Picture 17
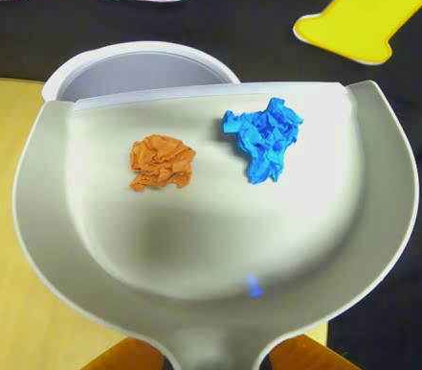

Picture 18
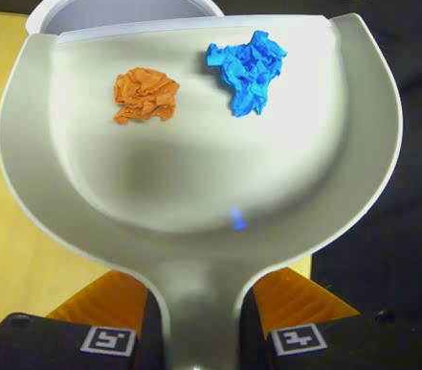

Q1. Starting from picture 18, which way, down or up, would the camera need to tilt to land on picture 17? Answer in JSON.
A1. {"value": "up"}

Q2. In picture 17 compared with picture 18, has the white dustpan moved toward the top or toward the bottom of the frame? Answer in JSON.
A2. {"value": "toward the bottom"}

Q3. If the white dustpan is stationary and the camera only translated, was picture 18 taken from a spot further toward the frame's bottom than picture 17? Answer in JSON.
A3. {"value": "yes"}

